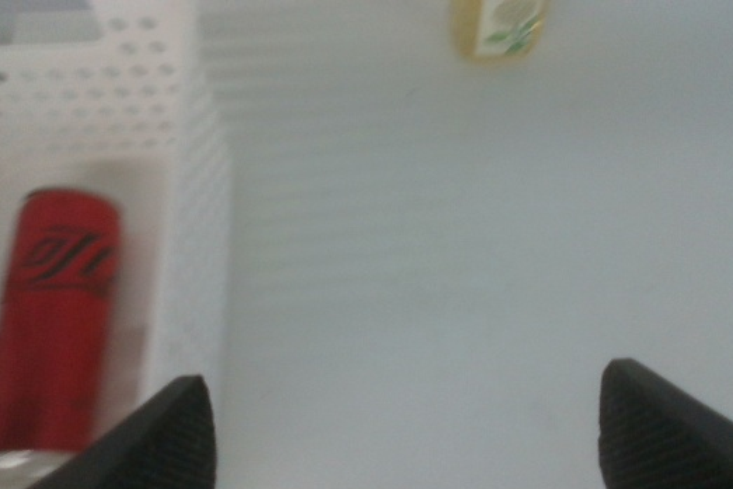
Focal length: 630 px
* **the red can at x=45, y=359 from gripper fingertips:** 23 cm.
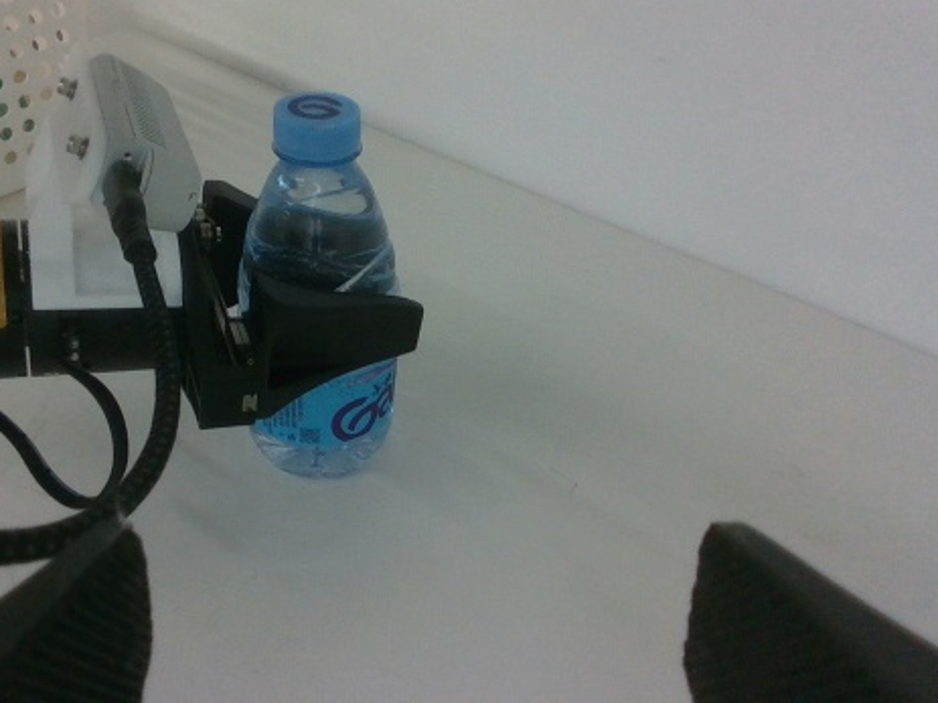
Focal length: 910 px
* **the bottle at x=317, y=227 from gripper fingertips:** 22 cm.
